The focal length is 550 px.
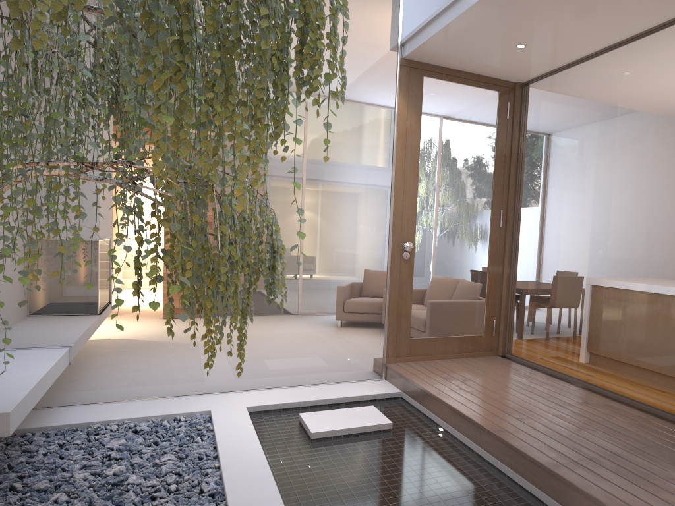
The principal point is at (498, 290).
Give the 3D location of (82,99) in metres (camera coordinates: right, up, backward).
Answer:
(-1.66, 0.77, -2.22)

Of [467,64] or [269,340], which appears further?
[467,64]

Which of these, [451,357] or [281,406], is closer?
[281,406]

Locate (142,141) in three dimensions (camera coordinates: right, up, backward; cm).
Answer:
(-97, 41, -152)

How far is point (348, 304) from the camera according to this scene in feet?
14.4

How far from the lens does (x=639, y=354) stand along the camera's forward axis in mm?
3649

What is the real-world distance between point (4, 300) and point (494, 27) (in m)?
3.46

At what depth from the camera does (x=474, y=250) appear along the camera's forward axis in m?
4.91

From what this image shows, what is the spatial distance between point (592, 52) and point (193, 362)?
3597 mm

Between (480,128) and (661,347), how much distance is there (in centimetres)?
251

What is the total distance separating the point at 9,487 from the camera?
249cm

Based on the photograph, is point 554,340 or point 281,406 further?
point 554,340

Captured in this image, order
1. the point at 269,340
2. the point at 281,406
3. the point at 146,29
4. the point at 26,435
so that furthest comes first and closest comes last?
the point at 269,340
the point at 281,406
the point at 26,435
the point at 146,29

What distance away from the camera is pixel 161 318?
3767 mm

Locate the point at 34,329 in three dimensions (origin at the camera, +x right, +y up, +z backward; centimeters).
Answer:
(-284, -24, -344)

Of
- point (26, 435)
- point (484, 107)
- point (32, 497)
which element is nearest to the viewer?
point (32, 497)

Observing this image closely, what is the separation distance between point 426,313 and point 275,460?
1992 mm

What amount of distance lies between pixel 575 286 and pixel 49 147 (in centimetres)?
336

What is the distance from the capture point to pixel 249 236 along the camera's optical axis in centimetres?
212

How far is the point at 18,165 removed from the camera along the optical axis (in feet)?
4.34

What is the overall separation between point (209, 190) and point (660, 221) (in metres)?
2.65

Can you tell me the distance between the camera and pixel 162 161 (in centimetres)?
130

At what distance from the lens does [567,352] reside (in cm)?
432
